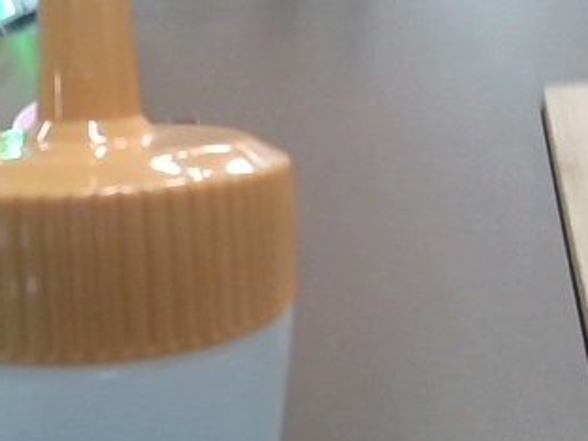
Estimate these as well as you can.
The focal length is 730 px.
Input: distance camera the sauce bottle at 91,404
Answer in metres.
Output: approximately 0.066 metres
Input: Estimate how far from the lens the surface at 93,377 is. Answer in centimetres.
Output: approximately 6.5 centimetres
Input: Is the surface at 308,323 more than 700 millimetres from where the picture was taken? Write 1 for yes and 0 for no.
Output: 0
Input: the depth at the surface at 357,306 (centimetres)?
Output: approximately 52.1 centimetres
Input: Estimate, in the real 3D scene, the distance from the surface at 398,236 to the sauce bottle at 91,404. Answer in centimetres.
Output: approximately 51.0 centimetres
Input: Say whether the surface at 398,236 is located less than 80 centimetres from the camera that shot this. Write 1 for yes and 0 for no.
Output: 1
